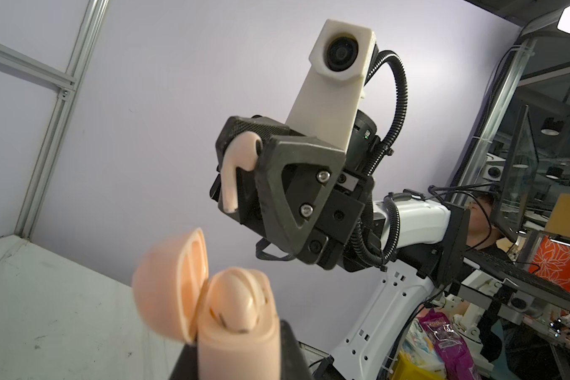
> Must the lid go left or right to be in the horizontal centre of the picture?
Right
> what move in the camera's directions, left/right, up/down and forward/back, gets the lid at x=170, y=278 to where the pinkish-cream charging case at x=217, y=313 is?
Right 1.3 cm; down 0.8 cm; back 0.2 cm
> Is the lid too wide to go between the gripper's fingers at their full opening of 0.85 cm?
Yes
